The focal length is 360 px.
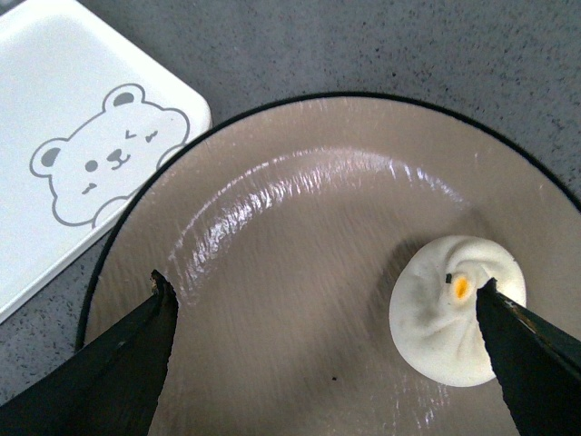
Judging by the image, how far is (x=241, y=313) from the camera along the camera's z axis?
172 mm

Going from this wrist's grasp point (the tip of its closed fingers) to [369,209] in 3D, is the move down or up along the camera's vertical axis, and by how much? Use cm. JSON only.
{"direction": "up", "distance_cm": 2.9}

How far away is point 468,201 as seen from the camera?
0.170m

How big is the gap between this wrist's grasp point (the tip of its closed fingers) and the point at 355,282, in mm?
77

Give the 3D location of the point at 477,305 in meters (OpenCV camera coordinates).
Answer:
(0.052, 0.023, 0.100)

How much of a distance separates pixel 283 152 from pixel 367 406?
4.98 inches

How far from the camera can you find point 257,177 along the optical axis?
0.628 feet

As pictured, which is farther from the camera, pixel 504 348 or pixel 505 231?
pixel 505 231

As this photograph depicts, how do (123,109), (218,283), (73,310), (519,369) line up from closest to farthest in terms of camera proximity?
(519,369)
(218,283)
(73,310)
(123,109)

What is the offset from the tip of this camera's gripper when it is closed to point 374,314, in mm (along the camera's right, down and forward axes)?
(30, 21, 65)

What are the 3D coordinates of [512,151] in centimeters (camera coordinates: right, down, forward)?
(9.9, -3.2, 15.9)

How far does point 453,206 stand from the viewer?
0.173 metres

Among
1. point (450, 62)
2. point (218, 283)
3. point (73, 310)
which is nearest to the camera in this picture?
point (218, 283)

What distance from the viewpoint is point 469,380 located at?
13.6 centimetres

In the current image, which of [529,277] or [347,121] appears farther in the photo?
[347,121]

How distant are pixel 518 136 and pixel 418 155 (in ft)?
0.282

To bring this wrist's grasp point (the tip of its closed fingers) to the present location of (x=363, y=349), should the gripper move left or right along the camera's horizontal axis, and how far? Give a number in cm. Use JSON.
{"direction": "right", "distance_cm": 2.4}

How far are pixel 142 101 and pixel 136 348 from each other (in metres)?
0.247

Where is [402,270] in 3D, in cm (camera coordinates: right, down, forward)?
(5.4, 2.2, 17.3)

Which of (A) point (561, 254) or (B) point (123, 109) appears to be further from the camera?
(B) point (123, 109)

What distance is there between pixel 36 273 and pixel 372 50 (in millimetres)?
273

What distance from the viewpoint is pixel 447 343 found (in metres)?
0.139

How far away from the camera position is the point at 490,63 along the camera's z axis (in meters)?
0.246

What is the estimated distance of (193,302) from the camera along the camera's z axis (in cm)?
17.3

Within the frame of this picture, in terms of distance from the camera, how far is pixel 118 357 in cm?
7.2

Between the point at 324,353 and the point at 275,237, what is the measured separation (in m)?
0.061

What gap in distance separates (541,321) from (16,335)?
0.254 m
